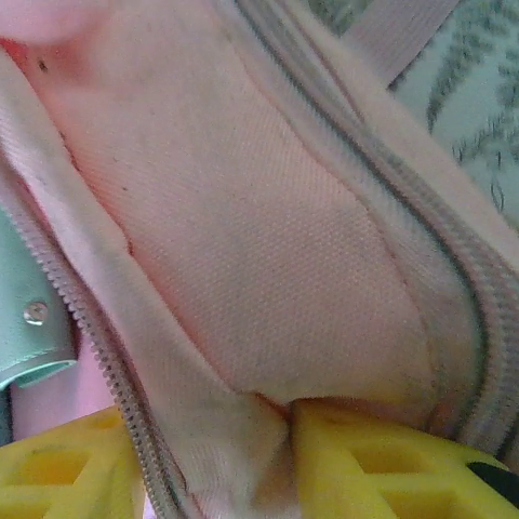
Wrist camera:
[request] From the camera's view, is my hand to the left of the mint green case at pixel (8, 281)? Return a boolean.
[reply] False
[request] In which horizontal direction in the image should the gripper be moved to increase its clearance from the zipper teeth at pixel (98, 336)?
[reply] right
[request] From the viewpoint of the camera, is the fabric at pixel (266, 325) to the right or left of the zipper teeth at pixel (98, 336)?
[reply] right
